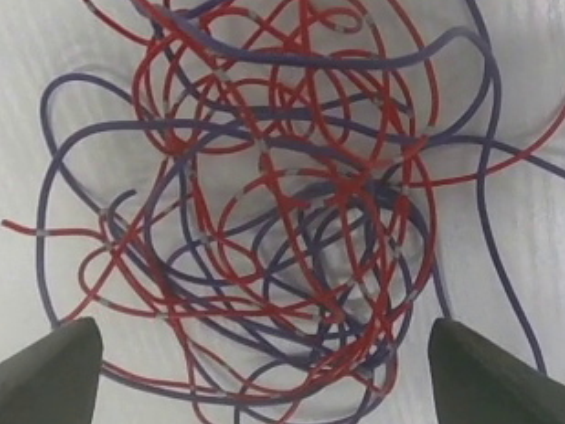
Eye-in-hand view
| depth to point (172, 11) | 18.6 centimetres. |
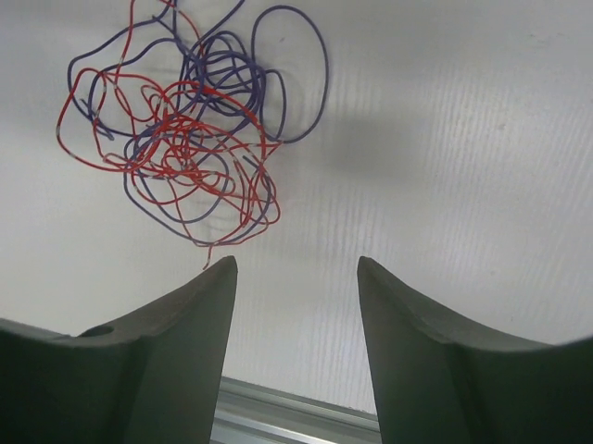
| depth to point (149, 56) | 22.7 centimetres. |
